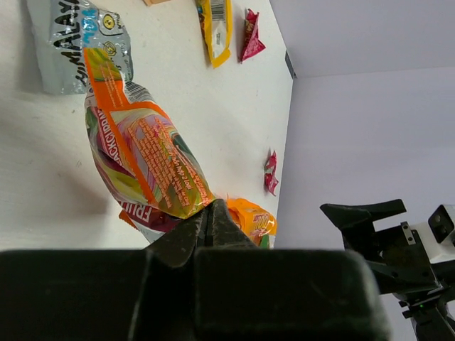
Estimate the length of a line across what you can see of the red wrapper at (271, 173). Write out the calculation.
Physical size ≈ 10.1 cm
Endpoints: (271, 154), (271, 193)
Apparent size = 193 − 154 = 39 px
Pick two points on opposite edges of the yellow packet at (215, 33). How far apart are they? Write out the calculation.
Physical size ≈ 4.1 cm
Endpoints: (203, 34), (231, 32)
Apparent size = √((231 − 203)² + (34 − 32)²) = 28 px
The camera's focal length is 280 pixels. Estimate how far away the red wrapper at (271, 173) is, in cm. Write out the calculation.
Distance = focal length × physical size ÷ apparent size = 280 × 10.1 ÷ 39 = 72.5 cm
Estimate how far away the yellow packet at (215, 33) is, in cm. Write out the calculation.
Distance = focal length × physical size ÷ apparent size = 280 × 4.1 ÷ 28 = 41.0 cm
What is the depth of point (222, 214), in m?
0.116
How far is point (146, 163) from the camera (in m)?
0.129
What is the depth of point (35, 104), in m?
0.208
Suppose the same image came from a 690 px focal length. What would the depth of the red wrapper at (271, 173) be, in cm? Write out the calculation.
Distance = focal length × physical size ÷ apparent size = 690 × 10.1 ÷ 39 = 178.7 cm
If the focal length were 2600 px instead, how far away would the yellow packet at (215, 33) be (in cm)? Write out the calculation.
Distance = focal length × physical size ÷ apparent size = 2600 × 4.1 ÷ 28 = 380.7 cm
